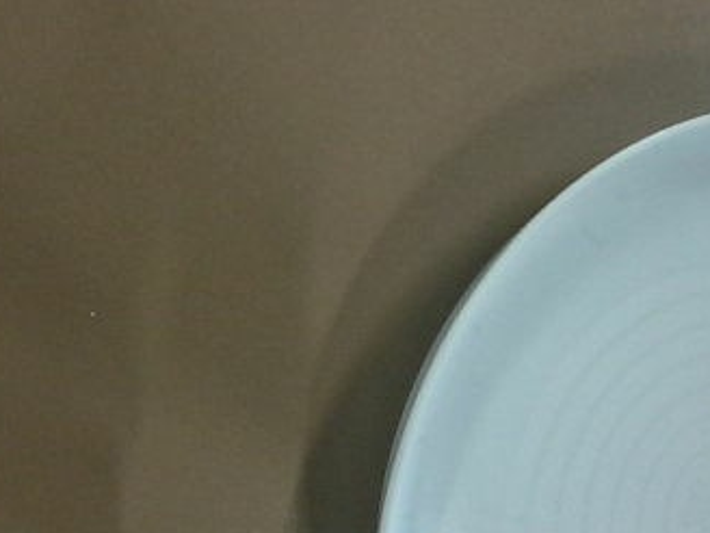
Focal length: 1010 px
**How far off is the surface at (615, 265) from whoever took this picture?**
Roughly 217 millimetres from the viewpoint.

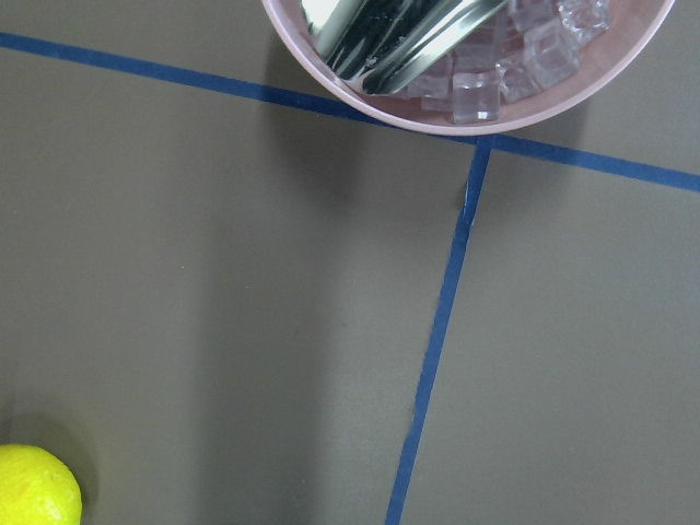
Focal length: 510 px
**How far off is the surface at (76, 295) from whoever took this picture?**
Roughly 356 millimetres from the viewpoint.

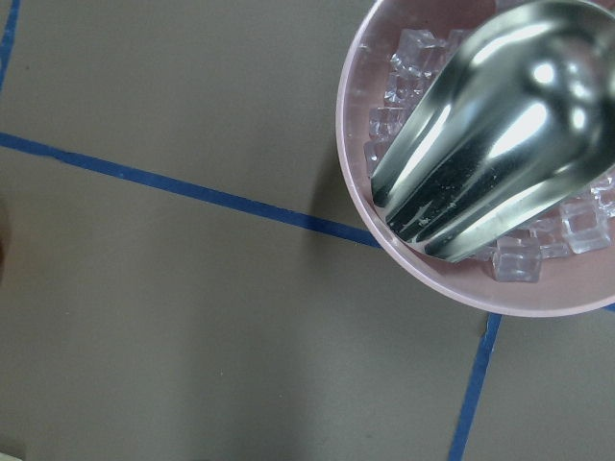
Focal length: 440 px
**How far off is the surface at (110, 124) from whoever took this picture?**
Roughly 333 millimetres from the viewpoint.

